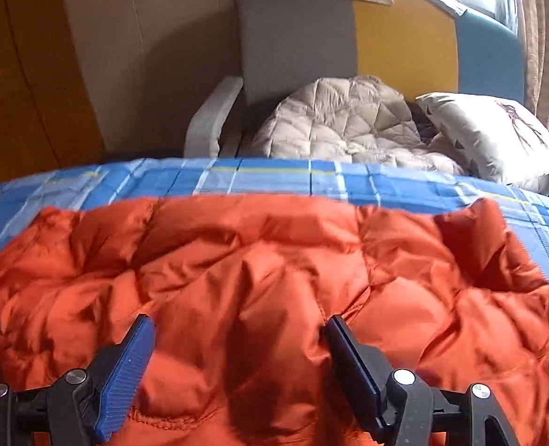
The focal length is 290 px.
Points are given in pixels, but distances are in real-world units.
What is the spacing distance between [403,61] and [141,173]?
0.88 metres

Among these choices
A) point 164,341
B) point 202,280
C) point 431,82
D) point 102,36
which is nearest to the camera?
point 164,341

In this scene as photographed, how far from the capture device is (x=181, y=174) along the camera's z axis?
0.38 meters

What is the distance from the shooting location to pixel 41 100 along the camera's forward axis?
91.2 centimetres

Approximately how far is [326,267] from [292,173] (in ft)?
0.78

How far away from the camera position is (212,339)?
0.404ft

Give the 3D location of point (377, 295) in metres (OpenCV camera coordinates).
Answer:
(0.055, 0.036, 0.142)

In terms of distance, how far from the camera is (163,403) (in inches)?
3.92

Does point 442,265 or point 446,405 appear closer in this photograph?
point 446,405

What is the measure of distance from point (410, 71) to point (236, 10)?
0.60m

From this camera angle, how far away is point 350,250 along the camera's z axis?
0.17 m

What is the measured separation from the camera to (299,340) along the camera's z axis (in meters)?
0.11

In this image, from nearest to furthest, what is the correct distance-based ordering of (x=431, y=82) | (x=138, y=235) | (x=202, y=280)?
(x=202, y=280) → (x=138, y=235) → (x=431, y=82)

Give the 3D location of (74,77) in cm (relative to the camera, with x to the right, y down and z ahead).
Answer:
(-98.7, -79.1, 109.0)

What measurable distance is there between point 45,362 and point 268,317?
0.13m

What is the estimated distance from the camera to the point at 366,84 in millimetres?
744

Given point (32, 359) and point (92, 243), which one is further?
point (92, 243)

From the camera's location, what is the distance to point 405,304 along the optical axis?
0.13 meters

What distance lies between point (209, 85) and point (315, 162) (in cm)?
101.6

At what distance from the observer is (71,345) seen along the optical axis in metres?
0.12

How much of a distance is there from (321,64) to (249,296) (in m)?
0.89

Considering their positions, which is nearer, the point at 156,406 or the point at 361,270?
the point at 156,406

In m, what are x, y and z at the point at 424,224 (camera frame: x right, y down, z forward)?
(0.110, -0.001, 0.191)
